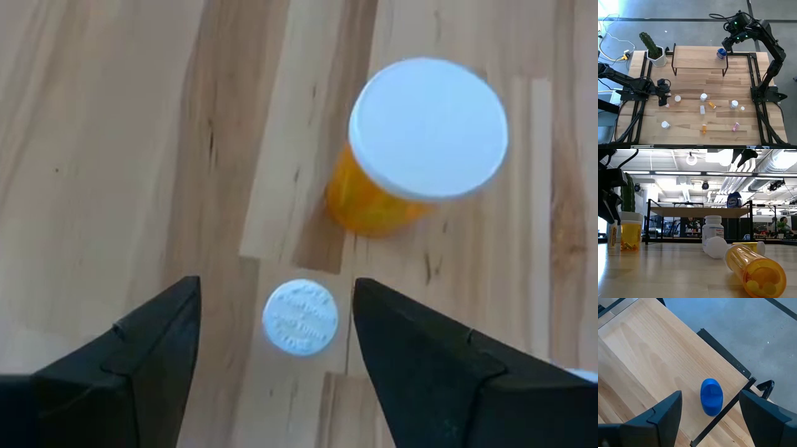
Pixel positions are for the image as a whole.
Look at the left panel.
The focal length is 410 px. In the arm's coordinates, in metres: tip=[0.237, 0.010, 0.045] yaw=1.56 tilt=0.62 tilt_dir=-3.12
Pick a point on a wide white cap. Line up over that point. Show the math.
Wide white cap: pixel (418, 142)
Going straight down, the gripper lands at: (277, 312)
Error right in the picture ≈ 0.039 m
Error up in the picture ≈ 0.043 m
Picture right, in the arm's axes = (cos(yaw), sin(yaw)) = (cos(1.56), sin(1.56)) = (0.011, 1.000)
Picture up, in the arm's axes = (-sin(yaw), cos(yaw)) = (-1.000, 0.011)
Move = error right × picture right + error up × picture up = 0.039 × (0.011, 1.000) + 0.043 × (-1.000, 0.011) = (-0.043, 0.039) m
Target = tip + move = (0.237, 0.010) + (-0.043, 0.039) = (0.194, 0.049) m
Length of the move = √((-0.043)² + 0.039²) = 0.058 m
Lined up to begin with (within 0.02 m)? 0.058 ≥ 0.02, so no
